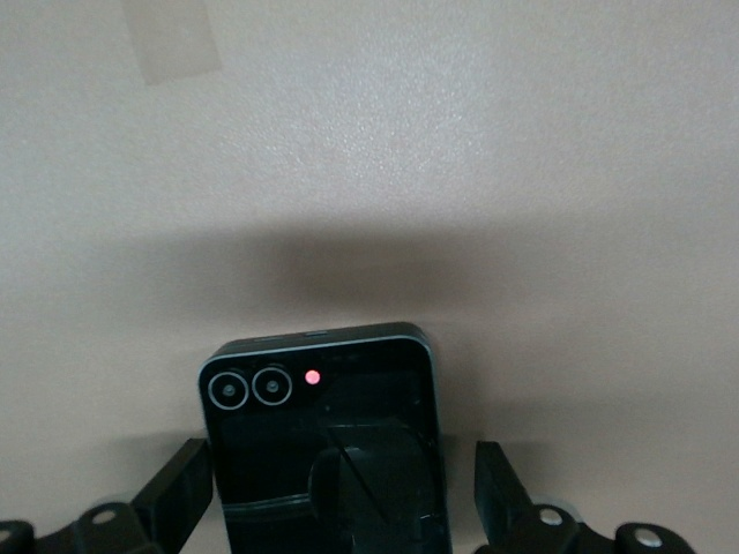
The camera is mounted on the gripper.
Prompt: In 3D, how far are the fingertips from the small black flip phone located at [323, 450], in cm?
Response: 3.1 cm

